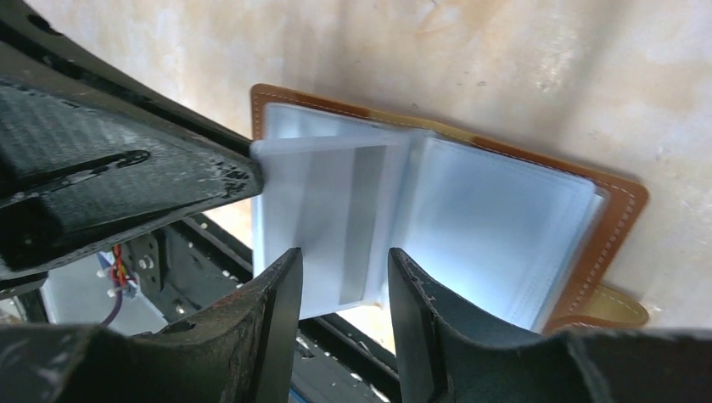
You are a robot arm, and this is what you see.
The surface at (x=698, y=353) appears at a camera distance of 3.2 cm.
Depth-wise, of the surface at (x=126, y=204) and the surface at (x=381, y=234), the nearer is the surface at (x=126, y=204).
A string stretched from the surface at (x=381, y=234) to the surface at (x=125, y=20) would measure 24.4 cm.
Checking the surface at (x=125, y=20) against the surface at (x=540, y=53), the farther from the camera turns out to be the surface at (x=125, y=20).
From the lens, the surface at (x=525, y=115) is about 13.2 cm away.
In the real scene, the surface at (x=698, y=353) and the surface at (x=591, y=241) are separated by 10.9 cm, point to point.
The camera is separated from the surface at (x=591, y=241) by 12.8 cm.
